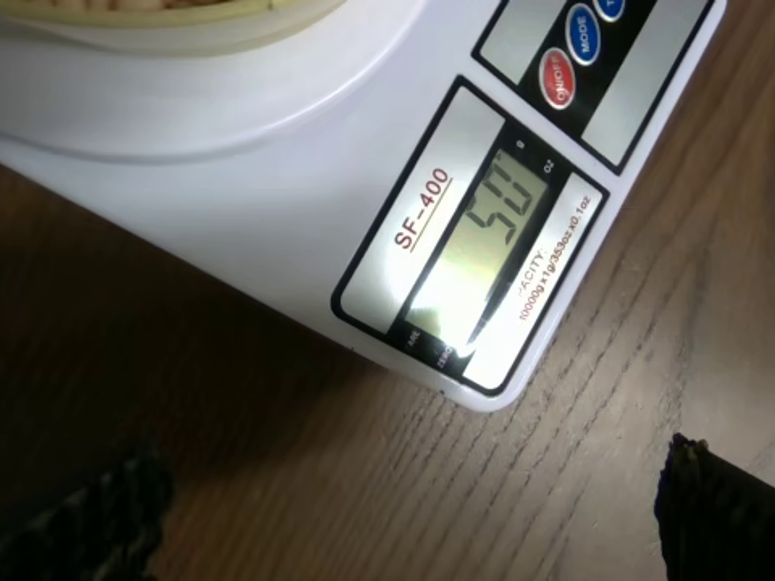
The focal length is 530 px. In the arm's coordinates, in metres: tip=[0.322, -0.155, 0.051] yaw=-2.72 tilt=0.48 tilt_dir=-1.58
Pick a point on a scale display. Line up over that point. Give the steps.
Scale display: pixel (452, 280)
Going straight down, the gripper lands at: (371, 401)
Offset right in the image: about 0.020 m
Offset up in the image: about 0.036 m
Image right, in the arm's axes = (cos(yaw), sin(yaw)) = (cos(-2.72), sin(-2.72)) = (-0.912, -0.409)
Image up, in the arm's axes = (-sin(yaw), cos(yaw)) = (0.409, -0.912)
Move = offset right * image right + offset up * image up = 0.020 * (-0.912, -0.409) + 0.036 * (0.409, -0.912) = (-0.004, -0.041) m
Target = tip + move = (0.322, -0.155) + (-0.004, -0.041) = (0.318, -0.196) m
Distance to move = sqrt((-0.004)^2 + (-0.041)^2) = 0.041 m
Already lined up (within 0.02 m)? 0.041 >= 0.02, so no
